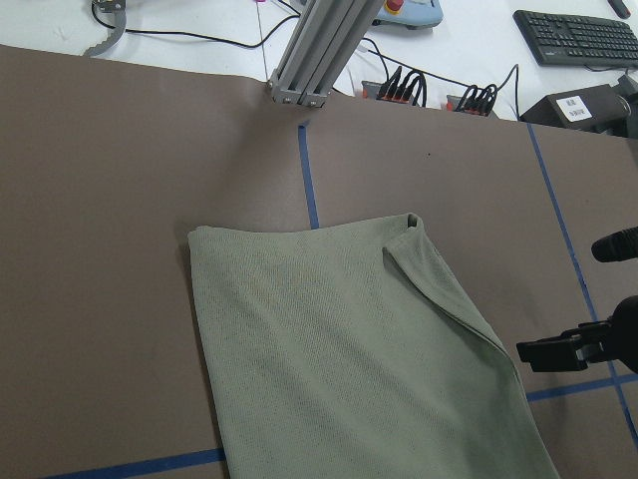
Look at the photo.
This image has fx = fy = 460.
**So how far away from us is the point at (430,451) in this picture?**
46.0cm

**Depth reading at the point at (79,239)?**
41.4cm

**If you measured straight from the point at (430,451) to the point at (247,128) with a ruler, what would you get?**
39.5cm

